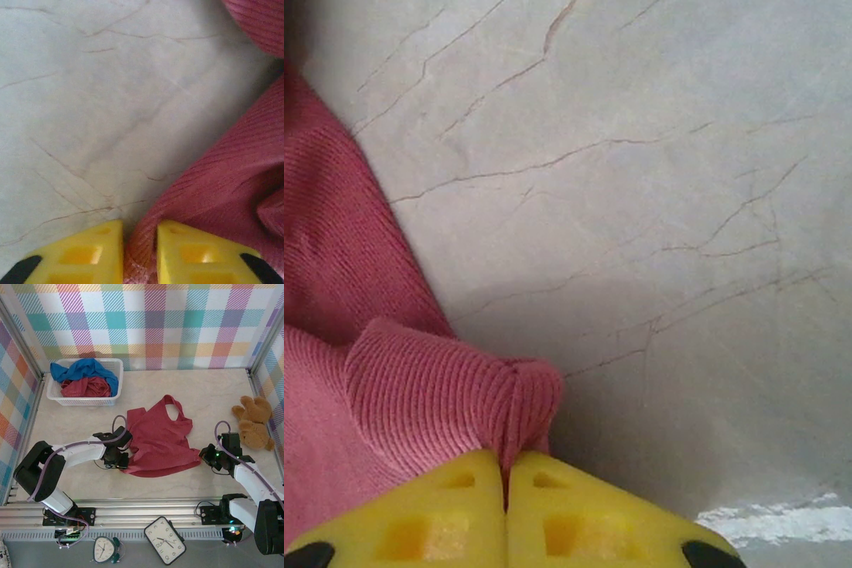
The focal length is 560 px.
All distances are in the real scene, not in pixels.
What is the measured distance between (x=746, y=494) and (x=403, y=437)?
6.6 cm

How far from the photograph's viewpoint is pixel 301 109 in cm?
14.5

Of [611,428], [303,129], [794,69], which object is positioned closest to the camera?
[794,69]

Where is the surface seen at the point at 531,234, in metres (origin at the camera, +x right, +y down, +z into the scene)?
(-0.008, -0.011, 0.123)

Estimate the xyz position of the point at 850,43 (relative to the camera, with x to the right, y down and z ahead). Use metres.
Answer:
(0.042, -0.036, 0.088)

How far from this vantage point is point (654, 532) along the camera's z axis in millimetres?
67

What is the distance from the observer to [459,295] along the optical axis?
13.7cm

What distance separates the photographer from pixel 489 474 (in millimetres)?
81

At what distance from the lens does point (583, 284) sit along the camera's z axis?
0.391 ft

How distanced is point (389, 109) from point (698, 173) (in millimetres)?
82

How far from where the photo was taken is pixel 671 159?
10.5cm

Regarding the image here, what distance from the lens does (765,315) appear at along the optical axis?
102 millimetres

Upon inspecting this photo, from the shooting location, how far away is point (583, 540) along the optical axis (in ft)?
0.241

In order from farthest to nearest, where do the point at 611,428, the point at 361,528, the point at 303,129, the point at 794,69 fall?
the point at 303,129 → the point at 611,428 → the point at 794,69 → the point at 361,528

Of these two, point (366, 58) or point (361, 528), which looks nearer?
point (361, 528)

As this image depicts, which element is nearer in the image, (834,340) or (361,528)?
(361,528)

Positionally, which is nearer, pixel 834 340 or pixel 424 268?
pixel 834 340

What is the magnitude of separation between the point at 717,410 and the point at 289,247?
0.400ft

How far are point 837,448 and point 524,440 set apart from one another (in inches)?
2.08

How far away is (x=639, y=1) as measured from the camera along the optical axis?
10.2 centimetres

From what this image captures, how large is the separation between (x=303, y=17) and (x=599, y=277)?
11.6 cm

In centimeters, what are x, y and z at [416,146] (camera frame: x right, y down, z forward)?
(-3.8, -3.5, 13.6)

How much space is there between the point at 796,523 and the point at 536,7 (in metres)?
0.111
